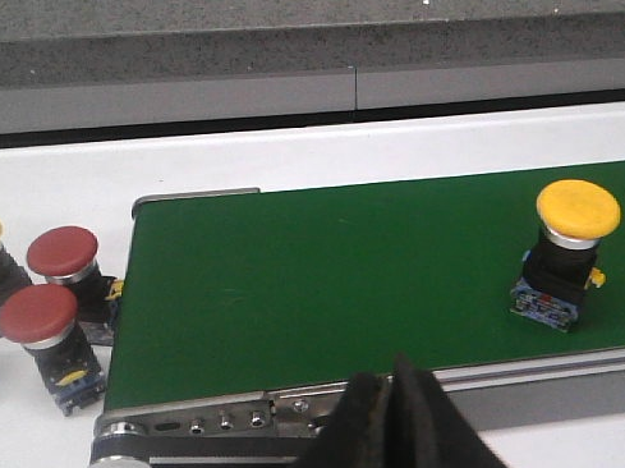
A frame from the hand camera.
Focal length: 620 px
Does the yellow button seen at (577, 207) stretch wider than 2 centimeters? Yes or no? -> yes
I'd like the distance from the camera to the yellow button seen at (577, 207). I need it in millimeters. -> Close to 293 millimeters.
